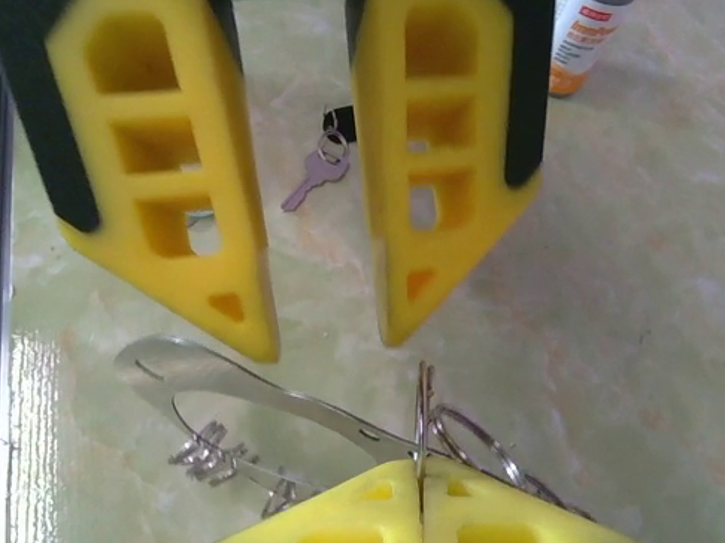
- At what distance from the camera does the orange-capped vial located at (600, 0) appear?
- 34.7cm
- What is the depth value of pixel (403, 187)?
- 8.9cm
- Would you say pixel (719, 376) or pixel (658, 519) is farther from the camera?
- pixel (719, 376)
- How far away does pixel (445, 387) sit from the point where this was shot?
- 30.4cm
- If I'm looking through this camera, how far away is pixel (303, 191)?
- 34.8cm
